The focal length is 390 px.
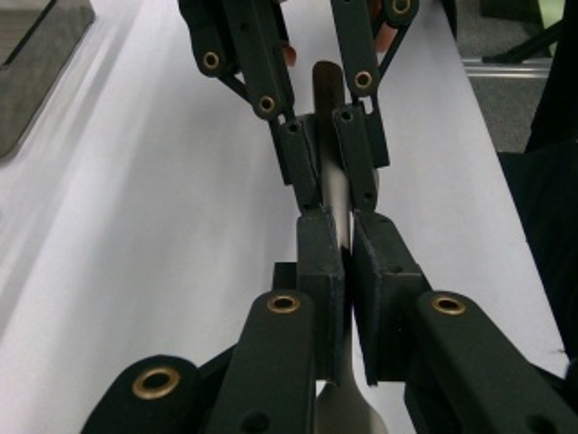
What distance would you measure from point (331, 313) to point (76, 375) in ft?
0.430

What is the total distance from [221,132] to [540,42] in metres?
1.345

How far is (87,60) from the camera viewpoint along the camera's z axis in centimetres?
26.5

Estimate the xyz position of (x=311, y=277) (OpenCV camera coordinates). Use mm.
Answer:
(5, 12, 77)

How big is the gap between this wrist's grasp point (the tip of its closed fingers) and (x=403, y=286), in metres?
0.040

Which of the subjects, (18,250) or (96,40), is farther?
(96,40)

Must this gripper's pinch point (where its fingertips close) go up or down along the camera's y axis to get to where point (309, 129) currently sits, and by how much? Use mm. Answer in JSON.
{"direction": "up", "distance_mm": 35}

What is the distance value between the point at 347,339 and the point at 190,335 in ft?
0.324

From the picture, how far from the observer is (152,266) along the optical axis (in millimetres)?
184

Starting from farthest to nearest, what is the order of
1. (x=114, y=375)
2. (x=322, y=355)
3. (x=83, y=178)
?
(x=83, y=178)
(x=114, y=375)
(x=322, y=355)

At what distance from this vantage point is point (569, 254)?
0.829 feet

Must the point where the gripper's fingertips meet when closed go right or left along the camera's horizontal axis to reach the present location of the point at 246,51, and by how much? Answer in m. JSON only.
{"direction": "left", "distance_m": 0.028}

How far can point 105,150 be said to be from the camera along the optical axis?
0.731 feet

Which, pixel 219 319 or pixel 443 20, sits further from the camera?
pixel 443 20

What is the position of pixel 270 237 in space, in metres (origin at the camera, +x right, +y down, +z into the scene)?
(-0.009, 0.010, 0.190)

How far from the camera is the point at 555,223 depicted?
264 mm

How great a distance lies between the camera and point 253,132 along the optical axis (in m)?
0.227

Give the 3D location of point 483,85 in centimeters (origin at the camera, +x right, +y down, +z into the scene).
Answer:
(59.7, -40.2, 117.2)

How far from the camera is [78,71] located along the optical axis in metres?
0.259

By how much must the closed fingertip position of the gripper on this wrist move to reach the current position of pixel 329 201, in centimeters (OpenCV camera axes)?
(-0.2, -1.2, 0.9)

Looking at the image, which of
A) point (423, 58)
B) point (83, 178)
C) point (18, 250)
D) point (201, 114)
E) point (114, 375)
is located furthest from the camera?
point (423, 58)

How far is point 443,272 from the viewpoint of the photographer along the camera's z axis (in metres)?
0.177

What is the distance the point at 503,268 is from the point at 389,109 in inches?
4.41

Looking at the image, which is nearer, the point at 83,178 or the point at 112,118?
the point at 83,178

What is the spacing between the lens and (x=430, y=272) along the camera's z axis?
0.581 feet

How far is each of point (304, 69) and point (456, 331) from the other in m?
0.224

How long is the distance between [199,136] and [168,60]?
7.4 centimetres
